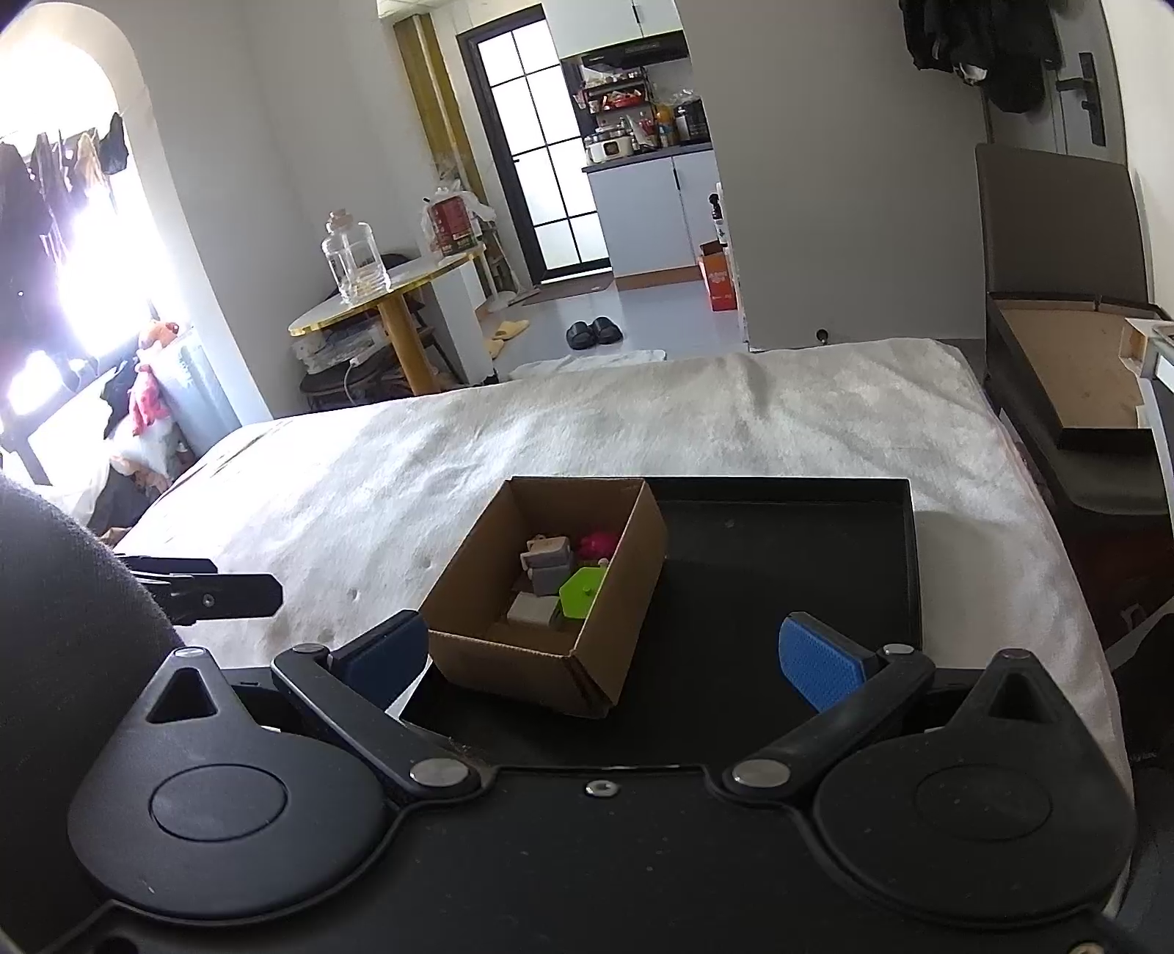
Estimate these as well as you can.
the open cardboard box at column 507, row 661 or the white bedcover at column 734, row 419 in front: open cardboard box
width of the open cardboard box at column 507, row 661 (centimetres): 17.0
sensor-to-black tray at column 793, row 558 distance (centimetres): 47.4
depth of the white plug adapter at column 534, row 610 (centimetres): 47.6
